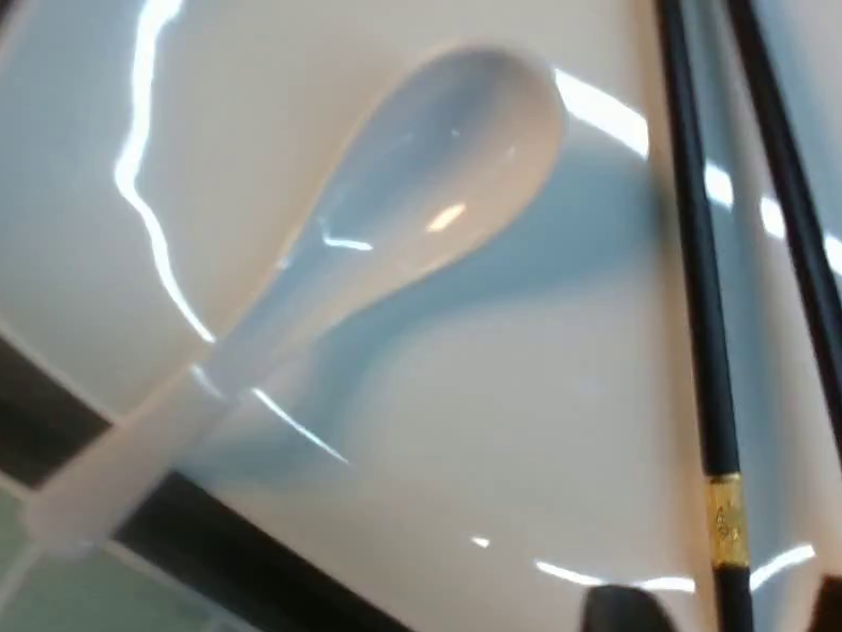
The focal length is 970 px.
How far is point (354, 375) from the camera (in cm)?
23.0
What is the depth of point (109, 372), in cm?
23.7
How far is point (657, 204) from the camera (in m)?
0.23
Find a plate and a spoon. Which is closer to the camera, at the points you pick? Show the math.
Plate: at (464, 453), depth ≈ 22.8 cm
Spoon: at (454, 148), depth ≈ 20.7 cm
Depths: 20.7 < 22.8
Answer: spoon
